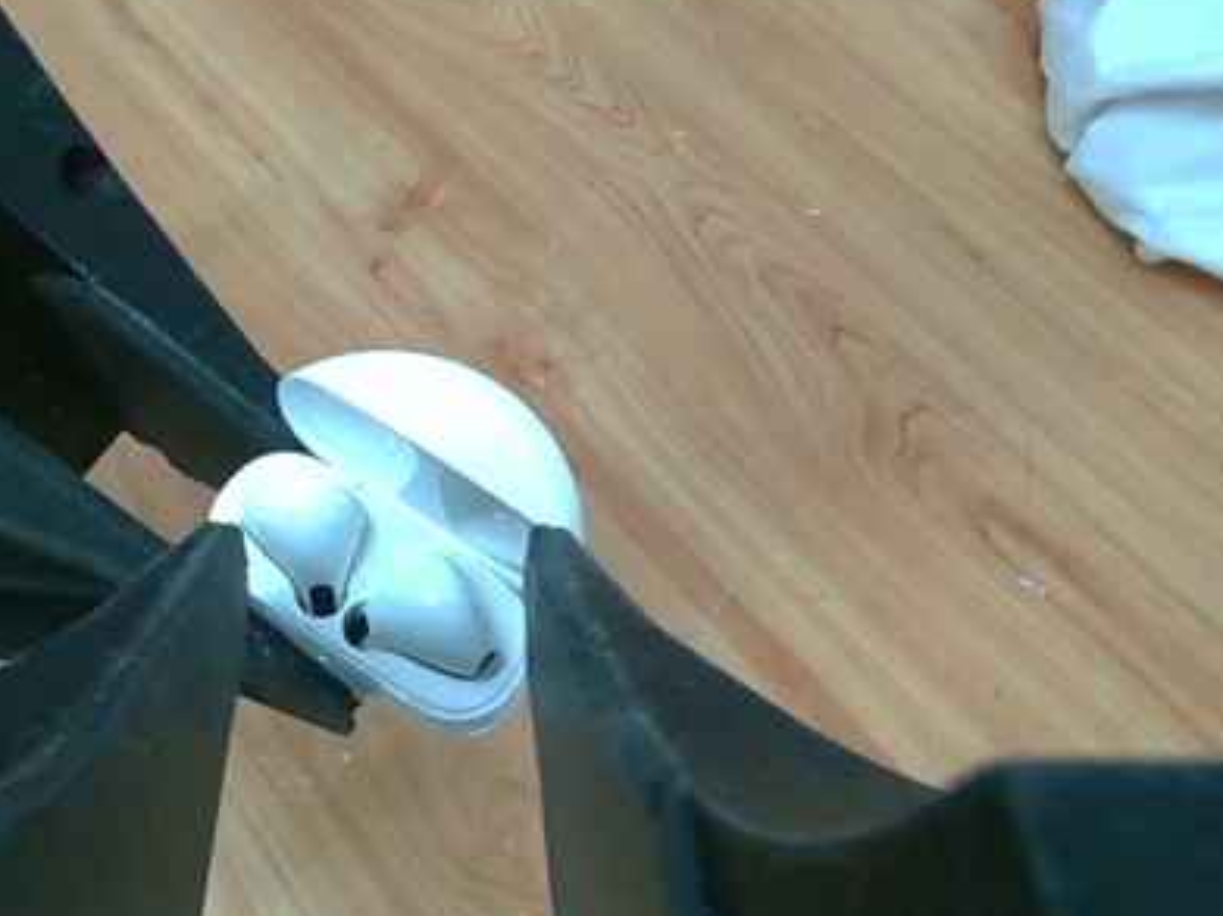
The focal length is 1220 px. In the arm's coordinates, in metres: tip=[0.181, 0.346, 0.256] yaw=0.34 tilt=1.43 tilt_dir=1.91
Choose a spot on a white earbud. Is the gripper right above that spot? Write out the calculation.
White earbud: at (420, 611)
Going straight down, the gripper lands at: (386, 589)
Error right in the image ≈ 0.005 m
Error up in the image ≈ -0.004 m
Image right, in the arm's axes = (cos(yaw), sin(yaw)) = (cos(0.34), sin(0.34)) = (0.943, 0.333)
Image up, in the arm's axes = (-sin(yaw), cos(yaw)) = (-0.333, 0.943)
Move = error right × image right + error up × image up = 0.005 × (0.943, 0.333) + (-0.004) × (-0.333, 0.943) = (0.006, -0.002) m
New position = tip + move = (0.181, 0.346) + (0.006, -0.002) = (0.187, 0.344) m
Length of the move = √(0.006² + (-0.002)²) = 0.006 m
Lined up (within 0.02 m)? 0.006 < 0.02, so yes
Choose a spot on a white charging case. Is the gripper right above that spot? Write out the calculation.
White charging case: at (455, 467)
Going straight down, the gripper lands at: (386, 589)
Error right in the image ≈ 0.010 m
Error up in the image ≈ 0.009 m
Image right, in the arm's axes = (cos(yaw), sin(yaw)) = (cos(0.34), sin(0.34)) = (0.943, 0.333)
Image up, in the arm's axes = (-sin(yaw), cos(yaw)) = (-0.333, 0.943)
Move = error right × image right + error up × image up = 0.010 × (0.943, 0.333) + 0.009 × (-0.333, 0.943) = (0.006, 0.012) m
New position = tip + move = (0.181, 0.346) + (0.006, 0.012) = (0.187, 0.358) m
Length of the move = √(0.006² + 0.012²) = 0.013 m
Lined up (within 0.02 m)? 0.013 < 0.02, so yes
